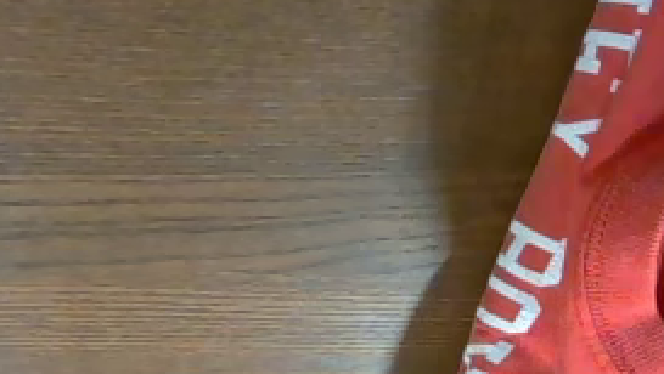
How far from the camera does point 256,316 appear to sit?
277 millimetres

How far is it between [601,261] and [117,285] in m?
0.15

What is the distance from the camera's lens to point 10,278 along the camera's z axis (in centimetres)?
25.5

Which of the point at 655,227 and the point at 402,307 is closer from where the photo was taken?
the point at 655,227

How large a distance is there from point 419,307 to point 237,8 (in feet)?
0.41

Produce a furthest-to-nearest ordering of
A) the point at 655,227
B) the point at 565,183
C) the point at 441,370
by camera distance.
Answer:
the point at 441,370
the point at 565,183
the point at 655,227

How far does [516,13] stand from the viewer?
0.26 meters

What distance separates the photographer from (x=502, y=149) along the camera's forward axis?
0.27 meters

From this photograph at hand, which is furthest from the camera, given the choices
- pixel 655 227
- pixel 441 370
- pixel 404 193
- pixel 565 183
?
pixel 441 370

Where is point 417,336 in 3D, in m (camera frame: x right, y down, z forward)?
(0.032, 0.056, 0.293)

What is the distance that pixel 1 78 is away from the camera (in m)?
0.23

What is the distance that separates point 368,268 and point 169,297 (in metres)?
0.07

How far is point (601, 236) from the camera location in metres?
0.23

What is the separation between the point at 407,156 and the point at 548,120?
5.1cm

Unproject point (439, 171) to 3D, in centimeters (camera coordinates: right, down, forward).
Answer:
(3.7, -0.5, 27.3)

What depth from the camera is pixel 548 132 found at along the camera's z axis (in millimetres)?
276

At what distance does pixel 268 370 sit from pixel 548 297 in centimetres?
10.3

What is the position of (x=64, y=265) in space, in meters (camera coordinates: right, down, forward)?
(-0.088, 0.026, 0.257)

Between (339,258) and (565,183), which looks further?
(339,258)

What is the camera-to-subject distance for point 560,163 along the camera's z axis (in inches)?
9.64

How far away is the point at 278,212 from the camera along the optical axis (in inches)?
10.47

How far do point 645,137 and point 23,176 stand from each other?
0.19 meters

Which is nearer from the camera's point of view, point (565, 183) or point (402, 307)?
point (565, 183)
